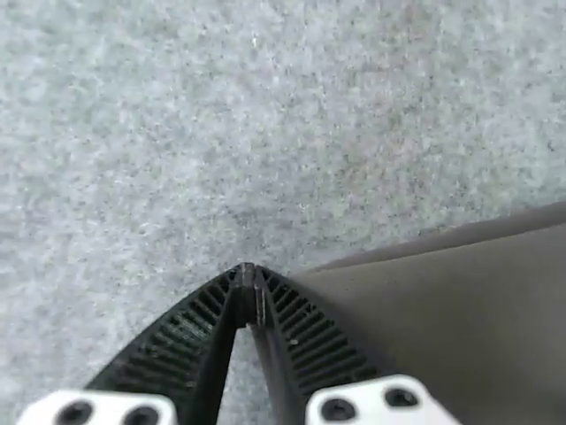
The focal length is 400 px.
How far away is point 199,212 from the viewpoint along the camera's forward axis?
5.20 inches

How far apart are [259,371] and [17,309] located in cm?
7.8

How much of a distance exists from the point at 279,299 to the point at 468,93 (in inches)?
3.98

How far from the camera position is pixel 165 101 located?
13.2 centimetres

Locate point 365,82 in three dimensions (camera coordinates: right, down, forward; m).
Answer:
(0.032, -0.044, 0.141)

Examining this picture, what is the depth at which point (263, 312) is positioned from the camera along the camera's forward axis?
0.373ft

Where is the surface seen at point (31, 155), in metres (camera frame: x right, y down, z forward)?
(-0.076, -0.017, 0.127)

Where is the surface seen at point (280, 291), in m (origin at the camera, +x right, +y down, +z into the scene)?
(0.002, 0.023, 0.114)

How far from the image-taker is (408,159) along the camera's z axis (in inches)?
5.57

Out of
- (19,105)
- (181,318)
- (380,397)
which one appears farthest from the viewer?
(19,105)

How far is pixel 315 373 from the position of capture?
82mm

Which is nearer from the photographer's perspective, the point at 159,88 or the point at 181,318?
the point at 181,318

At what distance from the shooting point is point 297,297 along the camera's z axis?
0.108 metres

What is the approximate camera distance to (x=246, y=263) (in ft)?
0.424

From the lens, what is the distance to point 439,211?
0.467 ft

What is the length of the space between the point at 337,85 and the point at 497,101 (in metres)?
0.060

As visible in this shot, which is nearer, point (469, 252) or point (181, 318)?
point (181, 318)

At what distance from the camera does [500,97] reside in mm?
147

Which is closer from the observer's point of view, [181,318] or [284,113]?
[181,318]

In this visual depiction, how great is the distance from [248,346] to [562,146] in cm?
13.4

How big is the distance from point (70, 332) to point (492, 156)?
155 millimetres

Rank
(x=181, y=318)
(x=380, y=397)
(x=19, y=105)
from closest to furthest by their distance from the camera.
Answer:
1. (x=380, y=397)
2. (x=181, y=318)
3. (x=19, y=105)
